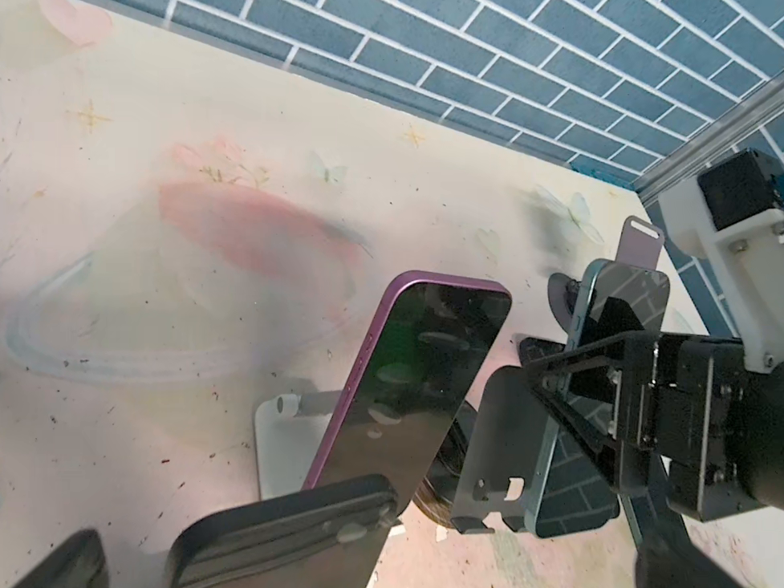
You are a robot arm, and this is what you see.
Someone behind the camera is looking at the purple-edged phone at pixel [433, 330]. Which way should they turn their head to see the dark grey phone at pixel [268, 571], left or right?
Left.
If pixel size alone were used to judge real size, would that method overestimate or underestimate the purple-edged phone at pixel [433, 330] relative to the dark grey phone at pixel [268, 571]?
Underestimate.
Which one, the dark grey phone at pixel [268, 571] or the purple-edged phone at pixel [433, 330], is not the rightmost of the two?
The dark grey phone.
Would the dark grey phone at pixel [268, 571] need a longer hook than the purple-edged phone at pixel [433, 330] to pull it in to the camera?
No.
